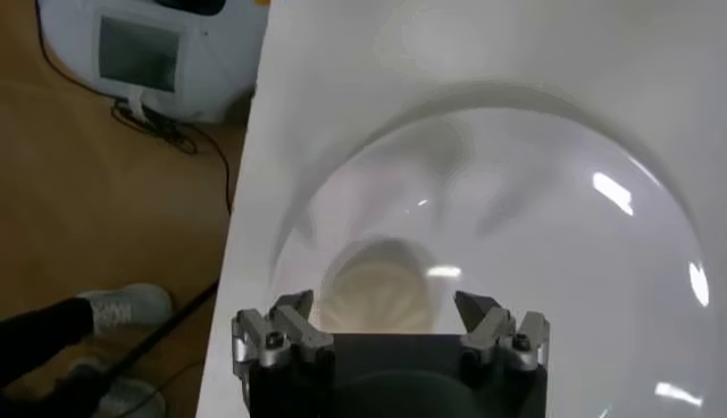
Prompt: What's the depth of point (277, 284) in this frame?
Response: About 26.4 centimeters.

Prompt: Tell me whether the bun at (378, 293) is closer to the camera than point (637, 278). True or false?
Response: true

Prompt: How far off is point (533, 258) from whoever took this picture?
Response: Roughly 27.9 centimeters from the viewpoint.

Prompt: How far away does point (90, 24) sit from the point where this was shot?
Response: Point (90, 24) sits about 77.5 centimeters away.

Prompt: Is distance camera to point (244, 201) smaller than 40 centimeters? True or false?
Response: true

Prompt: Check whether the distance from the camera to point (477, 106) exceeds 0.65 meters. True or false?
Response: false

